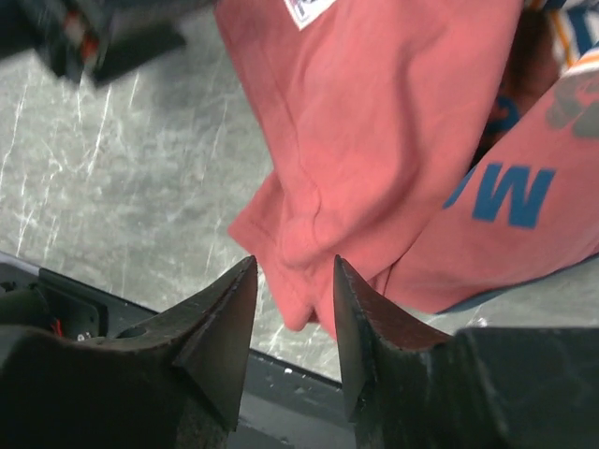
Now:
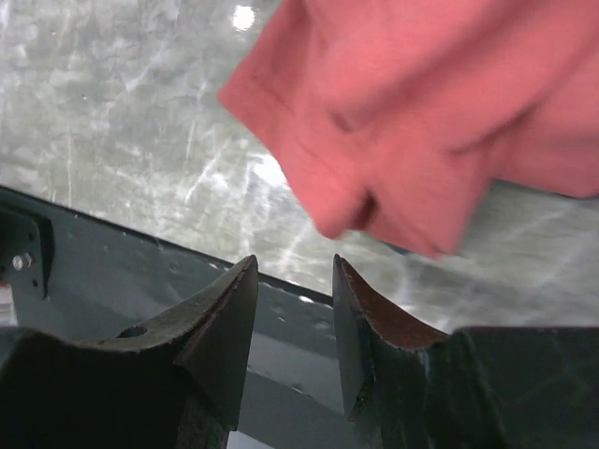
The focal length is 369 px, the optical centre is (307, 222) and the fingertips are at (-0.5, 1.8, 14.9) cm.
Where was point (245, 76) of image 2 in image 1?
[245, 218]
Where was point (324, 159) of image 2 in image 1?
[289, 279]
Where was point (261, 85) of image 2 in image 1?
[255, 224]
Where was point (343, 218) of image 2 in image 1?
[301, 319]
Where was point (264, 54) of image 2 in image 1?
[256, 207]
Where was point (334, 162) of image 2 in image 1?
[294, 282]
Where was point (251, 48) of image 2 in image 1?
[248, 202]
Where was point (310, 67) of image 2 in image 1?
[281, 223]
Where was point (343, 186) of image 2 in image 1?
[299, 298]
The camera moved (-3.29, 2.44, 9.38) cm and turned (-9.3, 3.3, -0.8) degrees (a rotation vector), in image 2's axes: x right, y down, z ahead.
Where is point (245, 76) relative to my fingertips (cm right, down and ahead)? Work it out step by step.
In image 1: (245, 218)
Lens distortion: small
With the camera's turn undone = (245, 218) rotated by (9.3, -3.3, 0.8) degrees = (222, 156)
Parallax in y = 156 - 76 = 80 px
Pixels from centre = 156 - 222 = -66 px
Depth = (focal length * move down - pixels from centre * move ahead) / parallax = (369 * 2.44 - (-66) * 9.38) / 80 = (900.36 - (-619.08)) / 80 = 1519.44 / 80 = 19.0 cm
Right of the camera = (x - centre x) * depth / focal length = (245 - 307) * 19.0 / 369 = -3.2 cm
Down from the camera = (y - centre y) * depth / focal length = (76 - 222) * 19.0 / 369 = -7.5 cm
From the fingertips = (right, down, depth) - fingertips = (-3.2, -7.5, 19.0) - (-0.5, 1.8, 14.9) = (-2.7, -9.3, 4.1) cm
Between the fingers? no
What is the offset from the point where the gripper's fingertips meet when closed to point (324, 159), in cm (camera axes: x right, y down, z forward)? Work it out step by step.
In image 1: (289, 279)
Lens distortion: small
With the camera's turn undone = (289, 279) rotated by (9.3, -3.3, 0.8) degrees = (268, 218)
Parallax in y = 218 - 159 = 59 px
Pixels from centre = 218 - 222 = -4 px
Depth = (focal length * move down - pixels from centre * move ahead) / parallax = (369 * 2.44 - (-4) * 9.38) / 59 = (900.36 - (-37.52)) / 59 = 937.88 / 59 = 15.9 cm
Right of the camera = (x - centre x) * depth / focal length = (324 - 307) * 15.9 / 369 = 0.7 cm
Down from the camera = (y - centre y) * depth / focal length = (159 - 222) * 15.9 / 369 = -2.7 cm
From the fingertips = (right, down, depth) - fingertips = (0.7, -2.7, 15.9) - (-0.5, 1.8, 14.9) = (1.2, -4.5, 1.0) cm
Between the fingers? no
